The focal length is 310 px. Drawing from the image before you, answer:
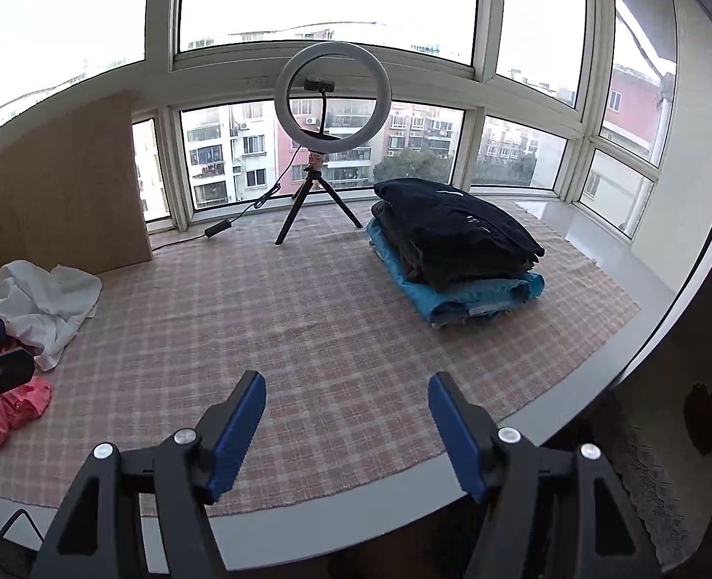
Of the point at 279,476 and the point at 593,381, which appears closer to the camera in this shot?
the point at 279,476

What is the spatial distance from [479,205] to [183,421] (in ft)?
2.111

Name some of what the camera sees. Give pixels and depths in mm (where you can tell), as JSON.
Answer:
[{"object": "crumpled white garment", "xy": [43, 301]}, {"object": "tripod", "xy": [314, 173], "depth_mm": 626}, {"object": "pink checked cloth", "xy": [296, 331], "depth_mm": 487}, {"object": "brown board", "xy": [63, 187]}]

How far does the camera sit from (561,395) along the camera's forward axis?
41.2 cm

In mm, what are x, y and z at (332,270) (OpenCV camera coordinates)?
(-48, -38, 620)

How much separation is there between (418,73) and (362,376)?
0.745 metres

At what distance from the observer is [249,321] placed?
495mm

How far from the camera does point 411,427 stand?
1.225 ft

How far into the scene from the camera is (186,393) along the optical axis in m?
0.375

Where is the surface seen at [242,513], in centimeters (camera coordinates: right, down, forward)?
(-12.7, 25.6, 26.3)

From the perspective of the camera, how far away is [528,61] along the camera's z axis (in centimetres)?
73.8

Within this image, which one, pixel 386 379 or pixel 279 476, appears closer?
pixel 279 476

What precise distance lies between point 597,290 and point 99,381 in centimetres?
115.5

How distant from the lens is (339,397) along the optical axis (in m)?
0.403

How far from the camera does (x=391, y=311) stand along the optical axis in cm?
54.1

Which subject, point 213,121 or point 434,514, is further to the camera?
point 213,121

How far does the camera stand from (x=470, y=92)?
72.8cm

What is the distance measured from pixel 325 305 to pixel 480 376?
0.954ft
